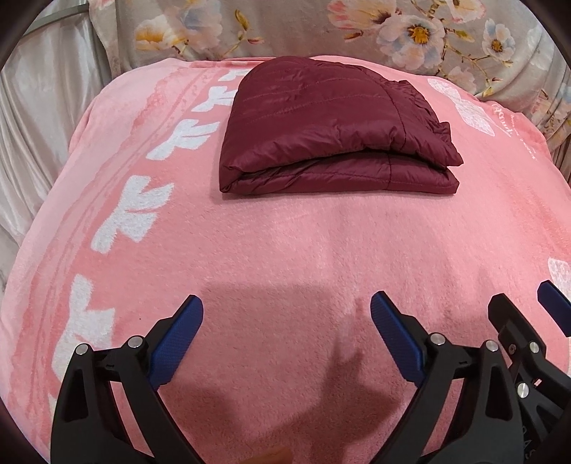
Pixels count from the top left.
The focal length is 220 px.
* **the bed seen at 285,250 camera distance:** 16.0 cm.
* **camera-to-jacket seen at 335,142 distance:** 15.6 cm.
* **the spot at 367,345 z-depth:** 11.5 cm.
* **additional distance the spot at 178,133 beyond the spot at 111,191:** 7.1 cm.
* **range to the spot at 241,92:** 23.3 cm.
